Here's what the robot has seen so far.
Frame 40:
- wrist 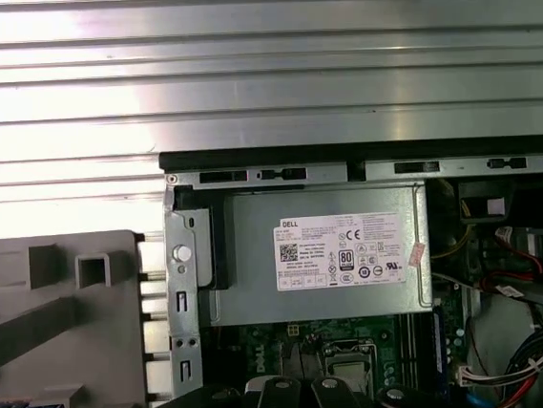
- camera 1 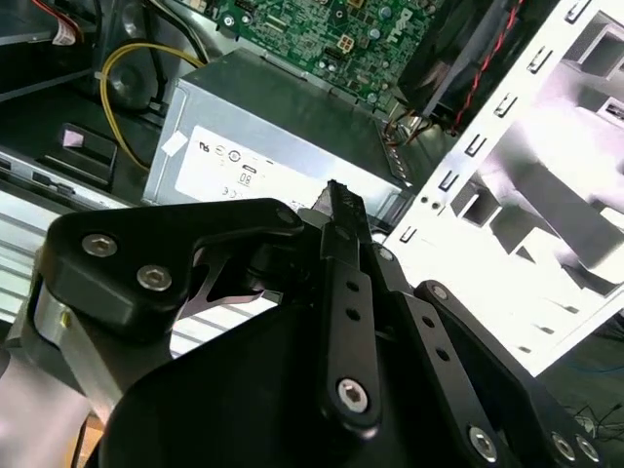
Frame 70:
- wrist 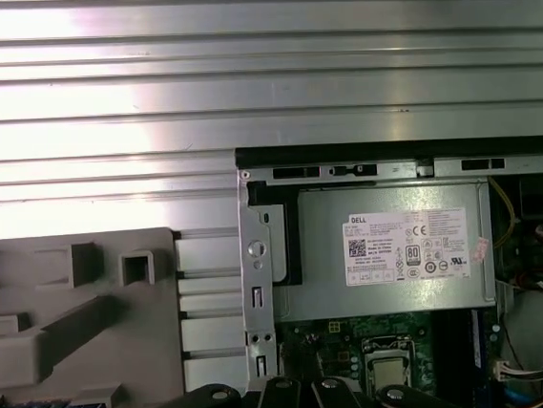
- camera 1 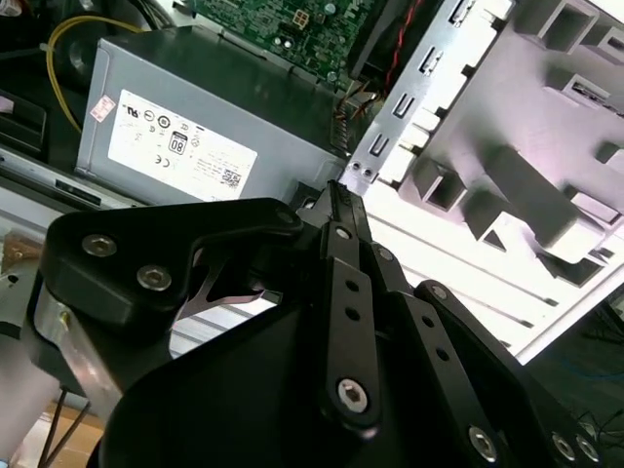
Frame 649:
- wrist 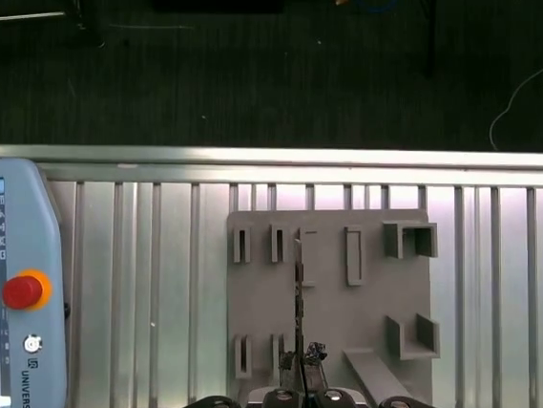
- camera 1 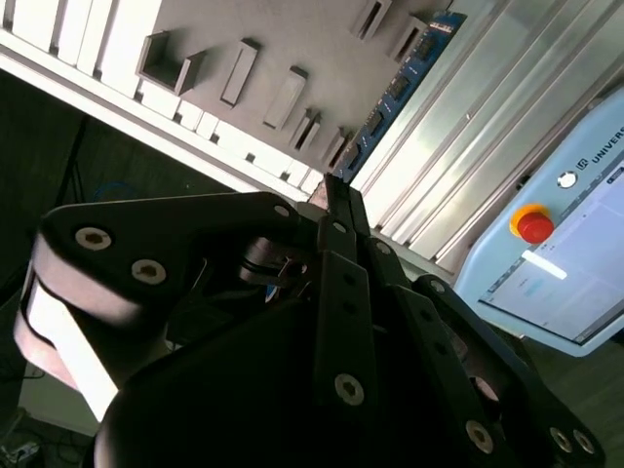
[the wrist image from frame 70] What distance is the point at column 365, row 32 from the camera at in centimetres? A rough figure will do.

40 cm

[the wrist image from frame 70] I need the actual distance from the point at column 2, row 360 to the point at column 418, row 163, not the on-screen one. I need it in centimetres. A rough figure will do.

27 cm

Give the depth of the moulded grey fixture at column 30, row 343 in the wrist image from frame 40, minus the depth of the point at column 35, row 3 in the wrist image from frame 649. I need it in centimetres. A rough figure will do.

-89 cm

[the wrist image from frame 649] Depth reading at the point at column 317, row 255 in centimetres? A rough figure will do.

38 cm

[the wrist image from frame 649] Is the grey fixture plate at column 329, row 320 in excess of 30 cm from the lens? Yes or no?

yes

